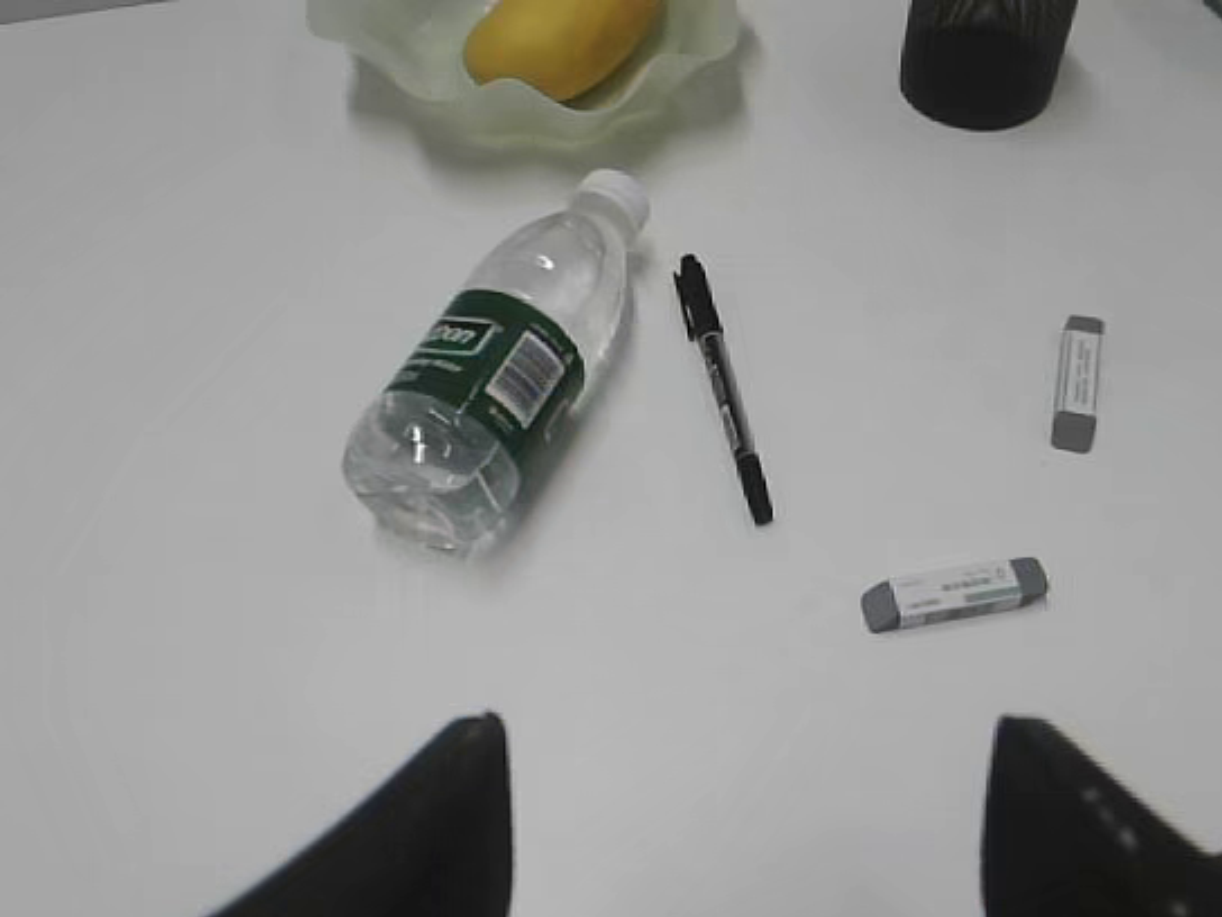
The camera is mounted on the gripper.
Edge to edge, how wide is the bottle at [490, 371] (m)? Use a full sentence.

The breadth of the bottle at [490, 371] is about 0.063 m.

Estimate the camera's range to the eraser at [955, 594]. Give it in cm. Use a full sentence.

From where the picture was taken, the eraser at [955, 594] is about 38.6 cm away.

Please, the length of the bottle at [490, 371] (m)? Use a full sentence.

The longest side of the bottle at [490, 371] is approximately 0.176 m.

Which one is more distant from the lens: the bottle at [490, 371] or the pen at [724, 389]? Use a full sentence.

Comparing the bottle at [490, 371] with the pen at [724, 389], the object at greater depth is the pen.

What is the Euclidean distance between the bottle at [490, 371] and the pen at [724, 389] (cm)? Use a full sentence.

The distance separating the bottle at [490, 371] and the pen at [724, 389] is roughly 10.0 cm.

